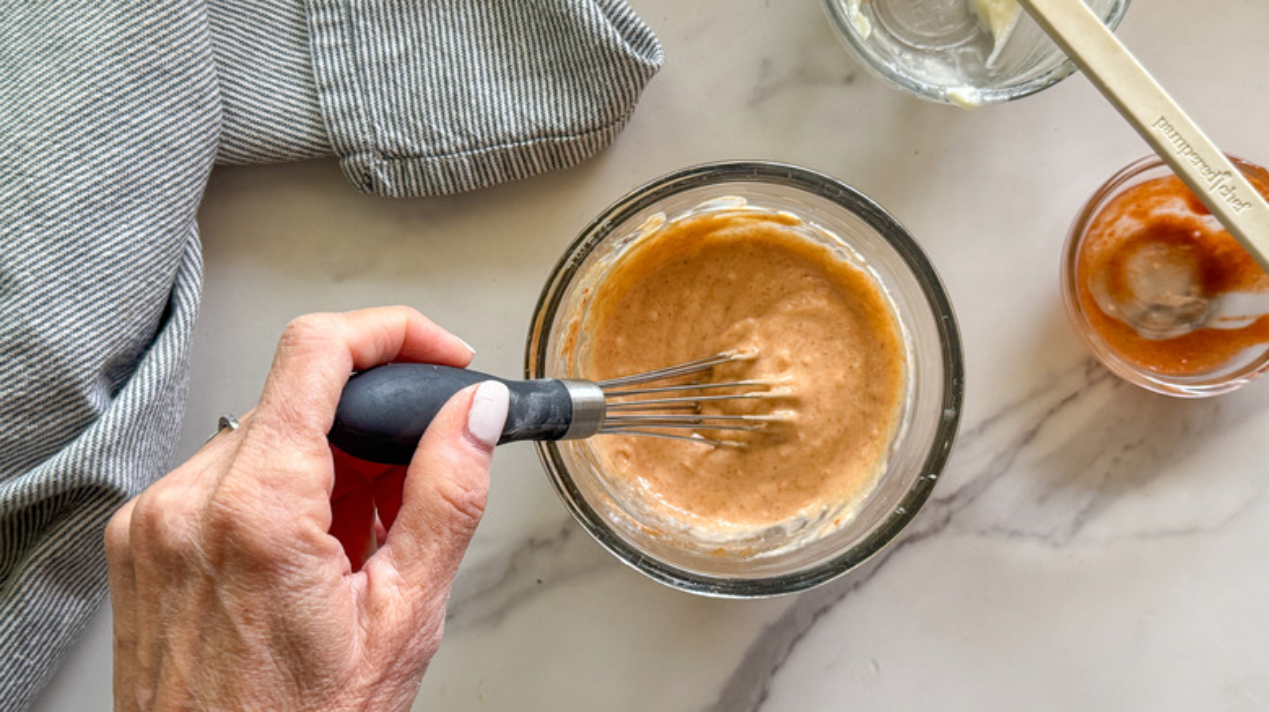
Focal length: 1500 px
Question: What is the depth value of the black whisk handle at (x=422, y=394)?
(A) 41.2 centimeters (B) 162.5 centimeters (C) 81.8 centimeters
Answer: (A) 41.2 centimeters

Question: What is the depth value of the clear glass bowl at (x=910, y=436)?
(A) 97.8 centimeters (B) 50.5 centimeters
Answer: (B) 50.5 centimeters

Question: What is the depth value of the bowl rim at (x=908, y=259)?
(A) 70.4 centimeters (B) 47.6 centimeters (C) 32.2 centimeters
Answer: (B) 47.6 centimeters

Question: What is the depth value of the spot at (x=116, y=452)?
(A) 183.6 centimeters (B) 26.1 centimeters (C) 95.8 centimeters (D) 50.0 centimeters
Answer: (D) 50.0 centimeters

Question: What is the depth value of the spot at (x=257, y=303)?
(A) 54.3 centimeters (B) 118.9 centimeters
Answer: (A) 54.3 centimeters

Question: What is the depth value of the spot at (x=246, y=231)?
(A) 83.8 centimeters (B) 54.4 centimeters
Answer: (B) 54.4 centimeters

